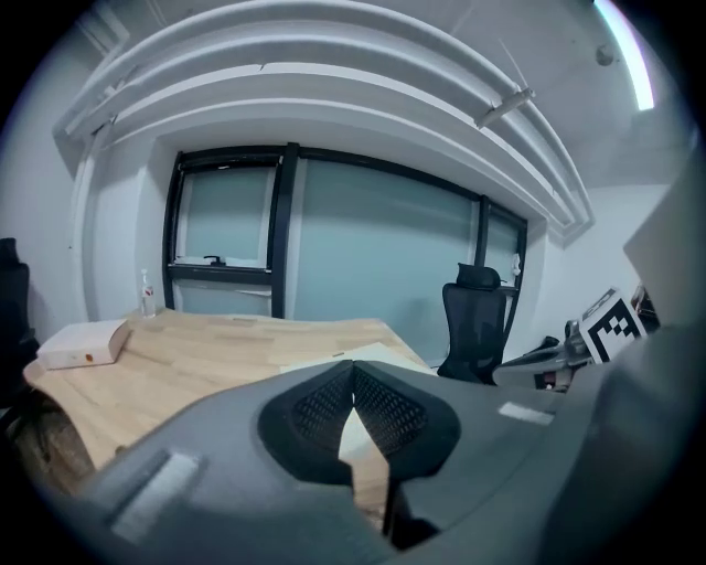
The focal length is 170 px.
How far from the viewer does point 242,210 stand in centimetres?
98.9

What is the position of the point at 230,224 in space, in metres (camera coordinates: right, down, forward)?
(-0.852, -0.391, 0.988)

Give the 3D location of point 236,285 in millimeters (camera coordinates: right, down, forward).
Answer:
(-818, 36, 1052)

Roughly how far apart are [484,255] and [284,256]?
1738mm

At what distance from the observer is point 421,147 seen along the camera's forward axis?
821 millimetres

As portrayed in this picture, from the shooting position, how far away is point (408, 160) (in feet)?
3.317

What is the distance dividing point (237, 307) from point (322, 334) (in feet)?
2.693

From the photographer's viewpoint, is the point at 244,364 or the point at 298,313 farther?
the point at 298,313

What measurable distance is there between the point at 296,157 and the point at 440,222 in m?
1.224

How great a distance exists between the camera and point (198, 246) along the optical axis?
0.959 metres

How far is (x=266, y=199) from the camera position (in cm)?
101.0

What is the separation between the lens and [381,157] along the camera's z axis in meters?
1.029

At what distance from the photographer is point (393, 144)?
84.7cm

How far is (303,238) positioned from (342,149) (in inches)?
26.97

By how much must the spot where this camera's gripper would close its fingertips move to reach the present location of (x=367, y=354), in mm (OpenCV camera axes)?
(39, 162, 347)

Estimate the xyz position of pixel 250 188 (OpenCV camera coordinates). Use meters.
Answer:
(-0.701, -0.643, 0.974)

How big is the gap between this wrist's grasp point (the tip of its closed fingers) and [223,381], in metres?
0.456

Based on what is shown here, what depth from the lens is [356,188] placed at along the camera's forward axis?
1121 millimetres

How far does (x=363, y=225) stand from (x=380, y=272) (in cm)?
36.6

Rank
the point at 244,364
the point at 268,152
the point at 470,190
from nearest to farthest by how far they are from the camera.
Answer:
1. the point at 244,364
2. the point at 268,152
3. the point at 470,190

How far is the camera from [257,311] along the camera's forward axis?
1.112m

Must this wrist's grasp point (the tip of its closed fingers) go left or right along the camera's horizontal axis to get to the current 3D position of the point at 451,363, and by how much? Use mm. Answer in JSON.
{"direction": "right", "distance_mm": 480}

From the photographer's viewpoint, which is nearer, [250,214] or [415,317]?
[250,214]

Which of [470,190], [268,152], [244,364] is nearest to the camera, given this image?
[244,364]

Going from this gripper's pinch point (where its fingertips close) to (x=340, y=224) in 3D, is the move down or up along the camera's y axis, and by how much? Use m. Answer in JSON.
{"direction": "up", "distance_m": 0.447}

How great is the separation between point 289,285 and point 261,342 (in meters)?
0.627

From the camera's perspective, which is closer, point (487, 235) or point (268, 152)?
point (268, 152)
